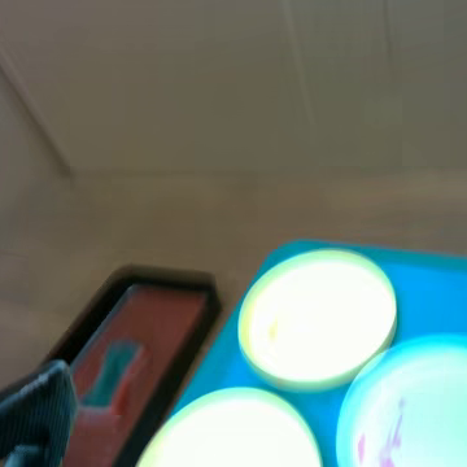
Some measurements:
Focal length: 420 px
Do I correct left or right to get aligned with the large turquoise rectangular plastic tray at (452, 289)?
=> I'd say right.
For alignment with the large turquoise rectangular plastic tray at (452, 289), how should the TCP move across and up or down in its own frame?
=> You'd move 0.198 m to the right and 0.184 m down.
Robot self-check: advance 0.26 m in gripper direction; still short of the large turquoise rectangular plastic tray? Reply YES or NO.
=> YES
